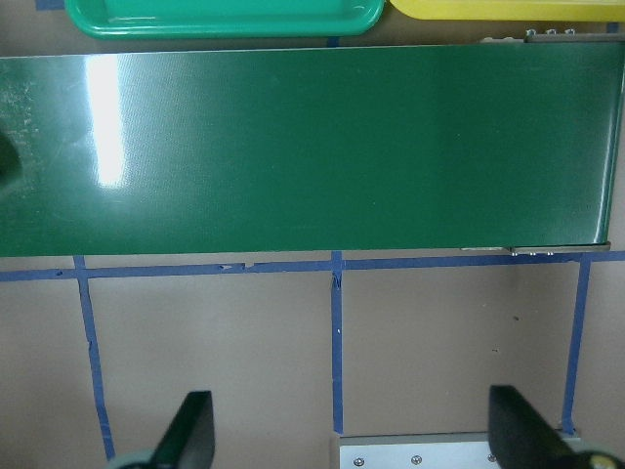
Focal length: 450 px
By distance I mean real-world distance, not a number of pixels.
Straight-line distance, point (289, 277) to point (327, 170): 12.9 cm.
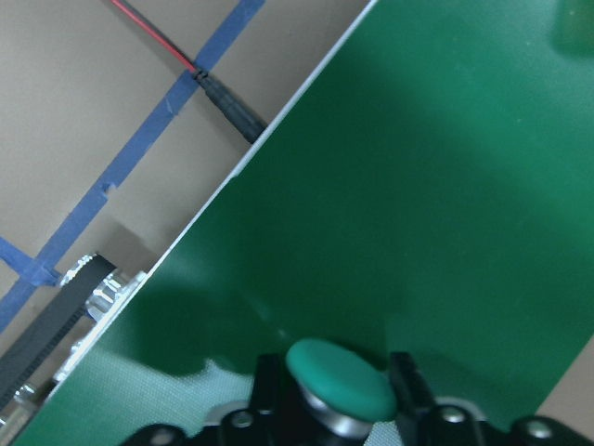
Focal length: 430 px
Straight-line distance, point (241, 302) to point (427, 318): 7.0 cm.
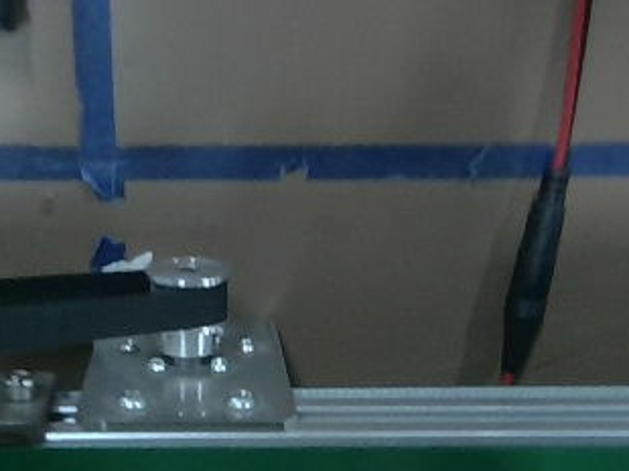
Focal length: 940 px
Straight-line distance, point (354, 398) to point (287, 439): 2.7 cm.
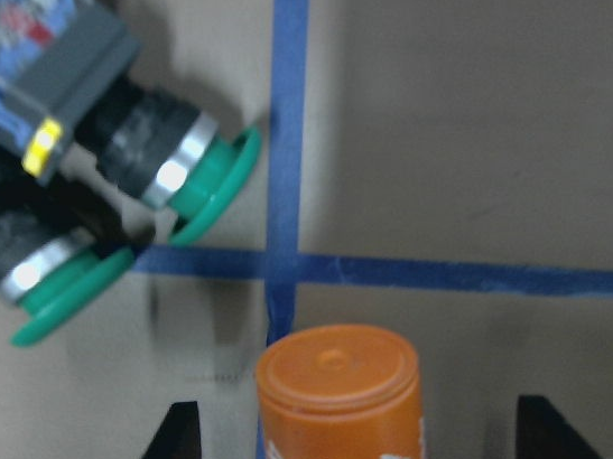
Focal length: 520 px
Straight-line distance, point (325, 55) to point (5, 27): 8.2 cm.
